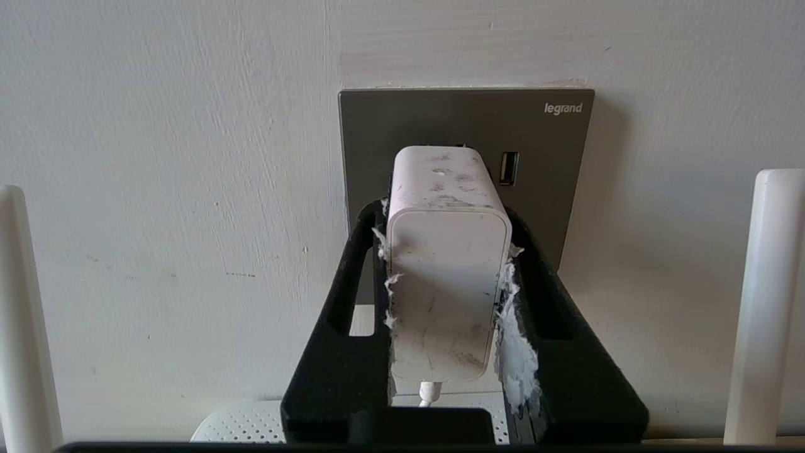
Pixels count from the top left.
- How wide is the white adapter, so I know how far to open the claw in centimetres?
- 2.7 cm
- Looking at this picture, how long is the white adapter in centimetres?
- 6.9 cm
- Which would the camera see as farther away: the white adapter or the dark grey wall socket?
- The dark grey wall socket
